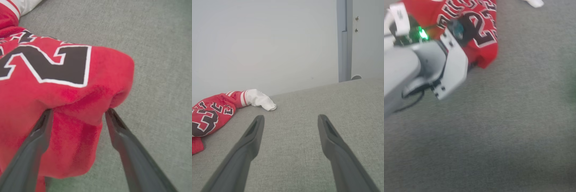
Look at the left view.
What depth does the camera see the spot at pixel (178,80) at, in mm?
About 176 mm.
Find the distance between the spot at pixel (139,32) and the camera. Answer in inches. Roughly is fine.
Somewhere near 7 in.
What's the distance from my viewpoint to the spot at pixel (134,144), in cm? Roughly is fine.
Approximately 7 cm.
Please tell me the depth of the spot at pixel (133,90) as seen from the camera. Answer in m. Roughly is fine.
It's 0.16 m away.
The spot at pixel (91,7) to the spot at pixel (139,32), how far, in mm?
Looks like 81 mm.
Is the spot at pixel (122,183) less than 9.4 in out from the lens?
Yes
